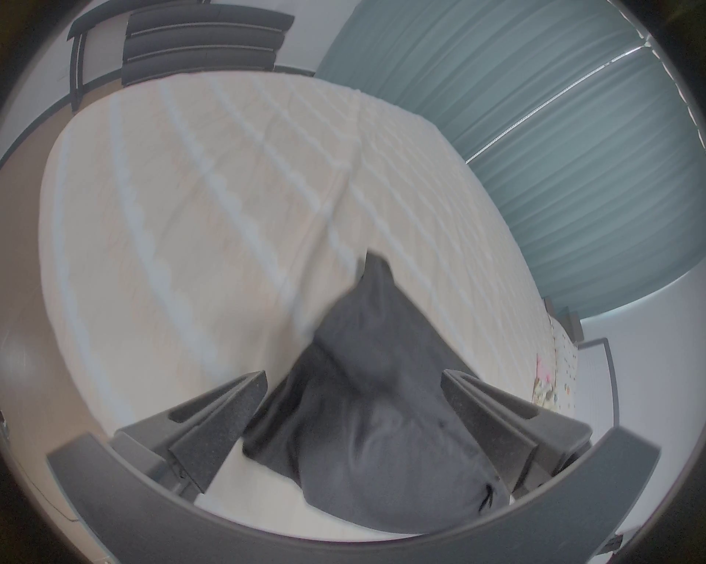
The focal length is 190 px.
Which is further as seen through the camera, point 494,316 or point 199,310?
point 494,316

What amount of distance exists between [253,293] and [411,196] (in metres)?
0.294

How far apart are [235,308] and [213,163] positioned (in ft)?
0.469

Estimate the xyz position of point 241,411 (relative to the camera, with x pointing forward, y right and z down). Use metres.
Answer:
(0.065, -0.048, 0.056)

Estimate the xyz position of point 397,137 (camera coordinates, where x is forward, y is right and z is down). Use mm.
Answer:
(416, 119, -376)

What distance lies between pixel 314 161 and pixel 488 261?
0.470 m

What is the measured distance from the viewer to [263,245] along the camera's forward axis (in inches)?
5.67

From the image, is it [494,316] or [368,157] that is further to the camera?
[494,316]

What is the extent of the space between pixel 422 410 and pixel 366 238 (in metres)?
0.190

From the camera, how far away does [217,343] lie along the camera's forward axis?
10.5 cm

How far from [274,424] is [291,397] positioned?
2.1 cm

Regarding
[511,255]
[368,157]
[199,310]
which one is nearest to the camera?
[199,310]

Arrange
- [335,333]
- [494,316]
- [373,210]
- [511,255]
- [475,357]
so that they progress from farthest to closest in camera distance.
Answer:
[511,255]
[494,316]
[475,357]
[373,210]
[335,333]

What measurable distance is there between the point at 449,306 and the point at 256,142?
0.332 meters

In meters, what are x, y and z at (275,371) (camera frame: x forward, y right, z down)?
(0.118, -0.053, 0.062)

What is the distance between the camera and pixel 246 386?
7.2cm

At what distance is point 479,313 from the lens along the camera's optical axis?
31.1 centimetres

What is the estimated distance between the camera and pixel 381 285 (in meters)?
0.185

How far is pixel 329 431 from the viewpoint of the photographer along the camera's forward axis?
111 millimetres

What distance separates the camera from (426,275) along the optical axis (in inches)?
9.84

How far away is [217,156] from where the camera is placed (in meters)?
0.143

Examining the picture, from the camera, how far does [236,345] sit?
111 mm

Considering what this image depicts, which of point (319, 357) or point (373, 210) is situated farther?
point (373, 210)
